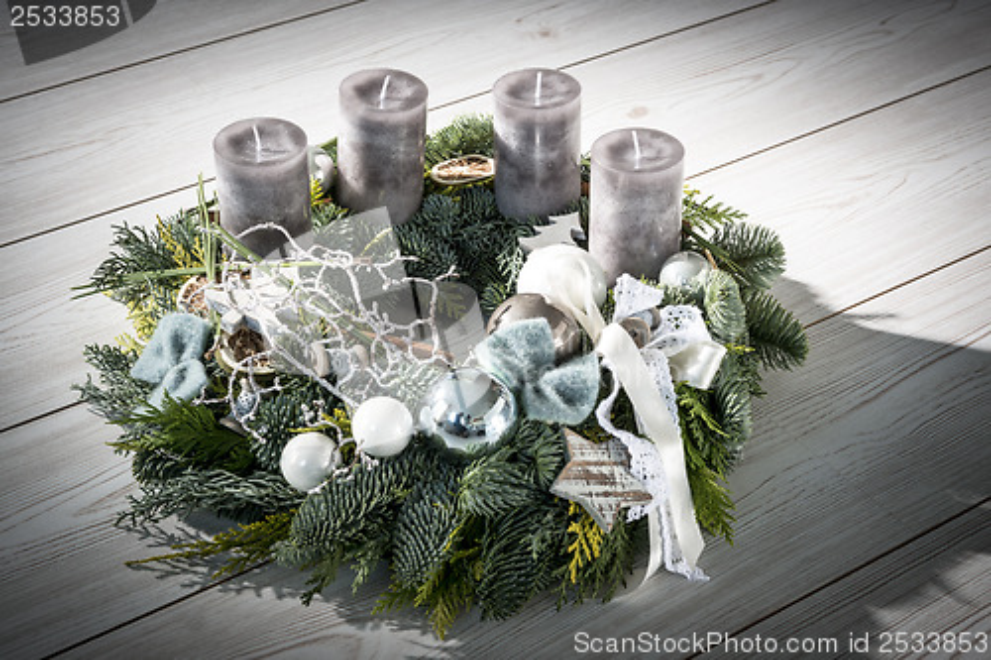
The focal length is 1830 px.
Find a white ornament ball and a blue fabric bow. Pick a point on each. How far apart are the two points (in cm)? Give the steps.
White ornament ball: at (563, 276), depth ≈ 117.7 cm
Blue fabric bow: at (540, 373), depth ≈ 112.1 cm
Gap across the image ≈ 6.3 cm
Depth gap = 117.7 - 112.1 = 5.6 cm
Total distance = √(gap across the image² + depth gap²) = √(6.3² + 5.6²) = 8.4 cm
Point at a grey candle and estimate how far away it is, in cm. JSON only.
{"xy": [381, 143], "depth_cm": 128.4}
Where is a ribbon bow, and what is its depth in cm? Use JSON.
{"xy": [660, 415], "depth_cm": 110.6}
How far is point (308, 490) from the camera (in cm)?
111.3
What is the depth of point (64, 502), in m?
1.178
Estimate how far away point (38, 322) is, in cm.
133.6
